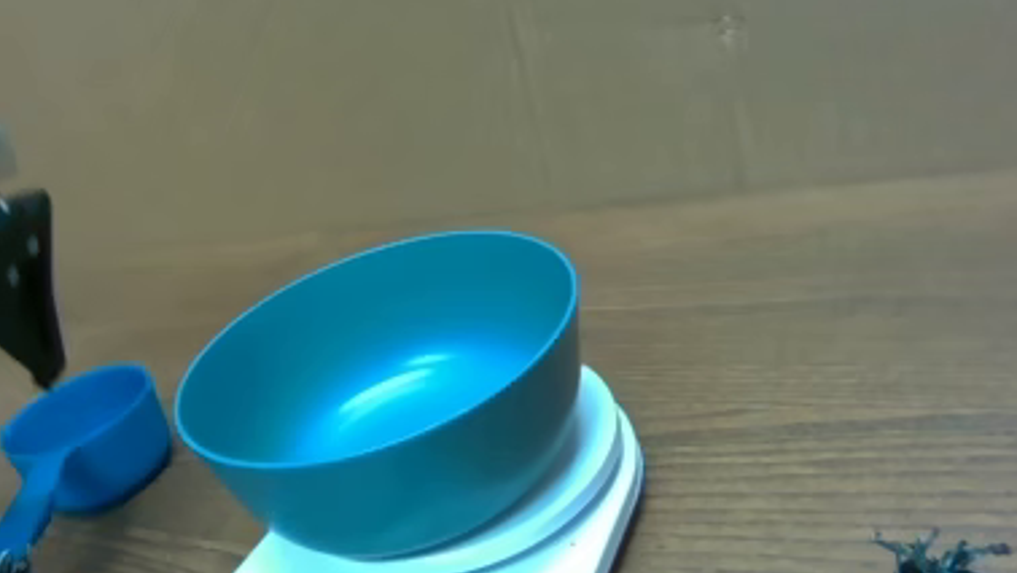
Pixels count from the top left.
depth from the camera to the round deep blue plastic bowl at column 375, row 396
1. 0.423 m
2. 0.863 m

1

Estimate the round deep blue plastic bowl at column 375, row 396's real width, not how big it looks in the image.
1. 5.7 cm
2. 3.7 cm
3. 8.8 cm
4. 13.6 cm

4

